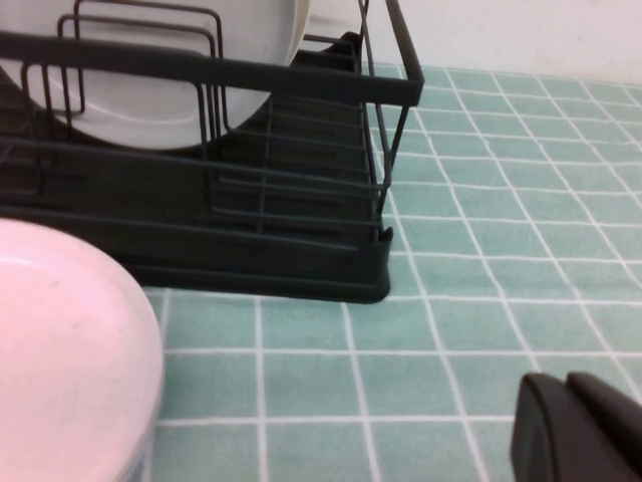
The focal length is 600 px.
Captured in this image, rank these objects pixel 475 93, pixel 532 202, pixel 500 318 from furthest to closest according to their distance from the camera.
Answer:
pixel 475 93 → pixel 532 202 → pixel 500 318

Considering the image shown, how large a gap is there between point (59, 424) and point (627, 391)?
0.28m

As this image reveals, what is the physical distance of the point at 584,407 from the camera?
0.10m

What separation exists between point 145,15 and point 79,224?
0.465 ft

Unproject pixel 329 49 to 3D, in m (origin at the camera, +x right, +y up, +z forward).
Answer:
(0.015, 0.180, 0.554)

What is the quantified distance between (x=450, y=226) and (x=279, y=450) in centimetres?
21.2

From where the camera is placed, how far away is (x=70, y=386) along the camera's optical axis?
10.51 inches

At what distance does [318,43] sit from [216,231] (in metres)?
0.29

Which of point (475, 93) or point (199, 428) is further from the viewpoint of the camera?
point (475, 93)

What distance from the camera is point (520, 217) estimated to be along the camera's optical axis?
0.44m

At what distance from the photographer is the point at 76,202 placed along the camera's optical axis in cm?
36.8

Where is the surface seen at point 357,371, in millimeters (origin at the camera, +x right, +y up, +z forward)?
(23, -63, 310)

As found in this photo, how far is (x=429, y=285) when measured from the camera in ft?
1.21

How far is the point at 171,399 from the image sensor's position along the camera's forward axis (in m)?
0.28

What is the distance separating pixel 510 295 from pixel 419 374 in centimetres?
9.4

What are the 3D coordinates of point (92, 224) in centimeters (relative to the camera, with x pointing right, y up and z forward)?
(-12.4, 1.3, 34.5)

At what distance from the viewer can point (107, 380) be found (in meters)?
0.27

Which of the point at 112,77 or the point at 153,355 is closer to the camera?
the point at 153,355

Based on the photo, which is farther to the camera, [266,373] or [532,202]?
[532,202]

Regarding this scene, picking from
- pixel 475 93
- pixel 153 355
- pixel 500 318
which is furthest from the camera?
pixel 475 93

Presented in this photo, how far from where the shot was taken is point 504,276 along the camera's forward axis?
38.6cm

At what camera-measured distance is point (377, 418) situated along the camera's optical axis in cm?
29.1

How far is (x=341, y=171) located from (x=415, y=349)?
0.15 meters
